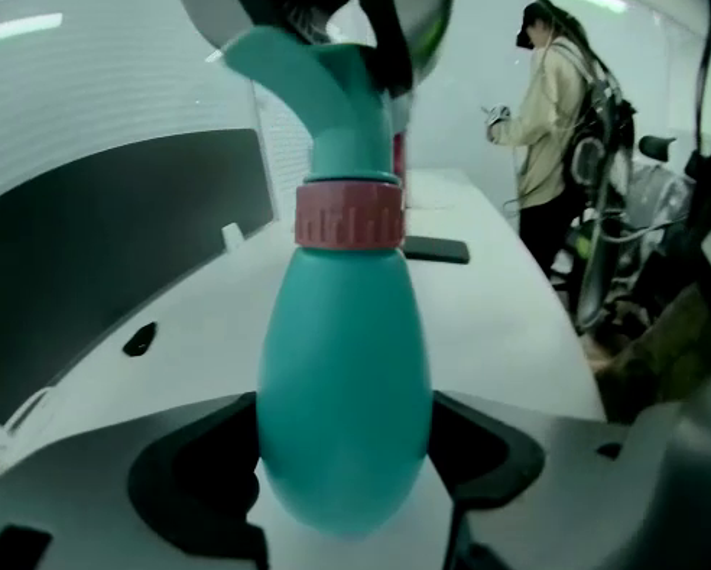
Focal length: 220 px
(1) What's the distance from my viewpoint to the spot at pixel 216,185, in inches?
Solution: 14.8 inches
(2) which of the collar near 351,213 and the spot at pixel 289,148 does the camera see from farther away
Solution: The spot at pixel 289,148
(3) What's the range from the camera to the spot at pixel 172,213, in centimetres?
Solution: 29.8 centimetres
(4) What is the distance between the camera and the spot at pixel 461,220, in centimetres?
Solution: 48.0 centimetres
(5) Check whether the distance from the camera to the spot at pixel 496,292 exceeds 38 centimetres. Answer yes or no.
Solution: No
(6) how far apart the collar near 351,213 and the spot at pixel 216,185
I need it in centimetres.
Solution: 46.7 centimetres
